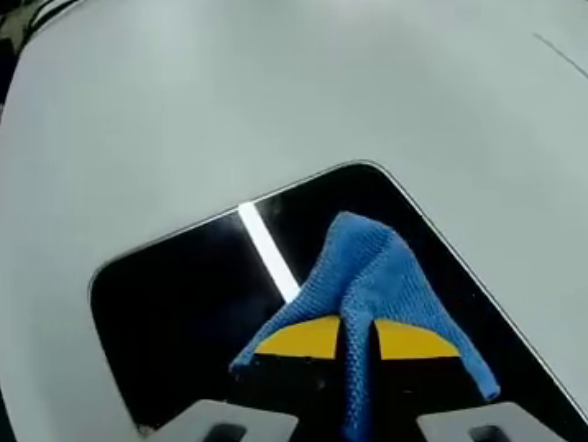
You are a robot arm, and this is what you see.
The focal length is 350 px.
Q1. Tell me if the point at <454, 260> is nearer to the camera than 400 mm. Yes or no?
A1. Yes.

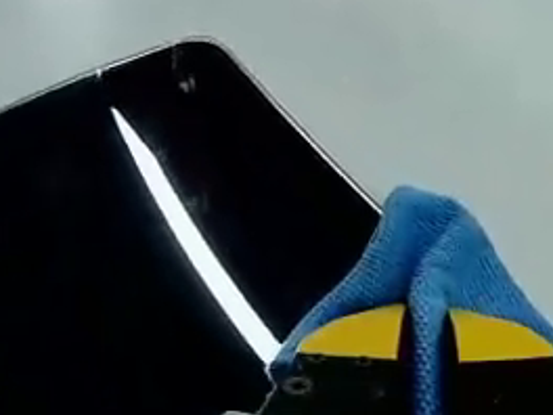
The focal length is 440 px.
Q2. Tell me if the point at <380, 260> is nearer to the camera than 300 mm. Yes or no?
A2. Yes.

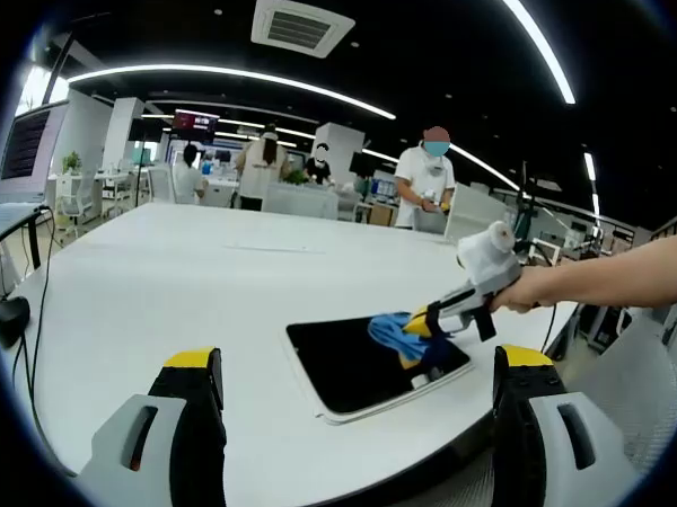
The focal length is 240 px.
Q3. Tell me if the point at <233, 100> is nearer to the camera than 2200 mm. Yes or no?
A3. No.

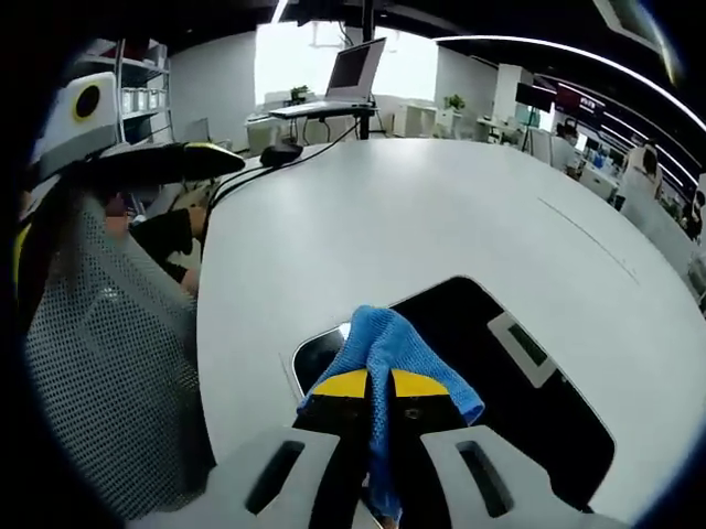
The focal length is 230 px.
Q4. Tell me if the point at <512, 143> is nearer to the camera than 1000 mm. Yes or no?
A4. No.

